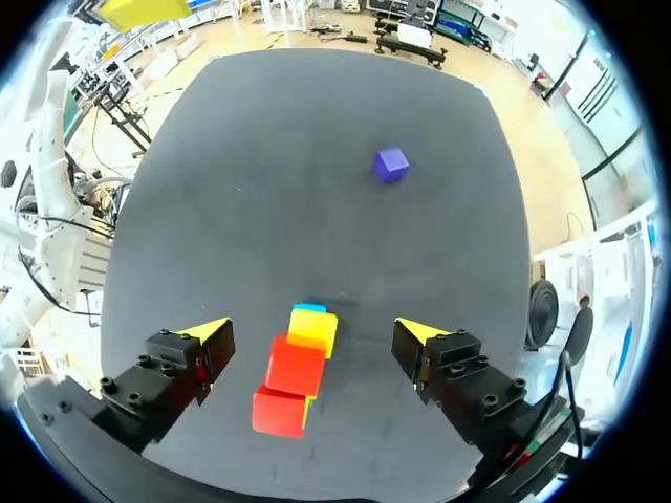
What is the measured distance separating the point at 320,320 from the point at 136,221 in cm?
32.4

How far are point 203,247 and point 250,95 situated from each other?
27.1 centimetres

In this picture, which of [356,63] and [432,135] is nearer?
[432,135]

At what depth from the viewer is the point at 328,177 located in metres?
0.265

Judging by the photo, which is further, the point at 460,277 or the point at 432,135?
the point at 432,135

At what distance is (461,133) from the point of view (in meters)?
0.284

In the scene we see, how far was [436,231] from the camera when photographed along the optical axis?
24.6 cm

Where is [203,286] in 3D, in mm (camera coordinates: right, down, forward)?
(-139, 51, 236)

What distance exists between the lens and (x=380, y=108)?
0.295m

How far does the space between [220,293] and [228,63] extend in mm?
495

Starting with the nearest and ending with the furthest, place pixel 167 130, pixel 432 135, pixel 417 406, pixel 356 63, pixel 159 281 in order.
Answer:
pixel 417 406 < pixel 159 281 < pixel 432 135 < pixel 167 130 < pixel 356 63

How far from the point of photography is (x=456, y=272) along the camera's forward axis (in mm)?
233

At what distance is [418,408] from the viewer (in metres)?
0.194

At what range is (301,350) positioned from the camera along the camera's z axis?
0.367 feet

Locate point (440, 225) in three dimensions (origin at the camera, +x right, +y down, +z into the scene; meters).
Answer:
(0.151, -0.022, 0.248)

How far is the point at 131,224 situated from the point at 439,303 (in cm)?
45.4

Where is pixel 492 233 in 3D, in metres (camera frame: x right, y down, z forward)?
(0.242, -0.015, 0.243)

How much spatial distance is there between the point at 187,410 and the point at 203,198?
29.5cm

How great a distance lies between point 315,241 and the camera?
246 millimetres

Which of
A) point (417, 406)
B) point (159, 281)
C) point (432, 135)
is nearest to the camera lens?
point (417, 406)

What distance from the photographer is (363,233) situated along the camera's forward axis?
248 millimetres

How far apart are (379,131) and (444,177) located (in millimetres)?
113

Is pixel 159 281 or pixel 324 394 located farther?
pixel 159 281
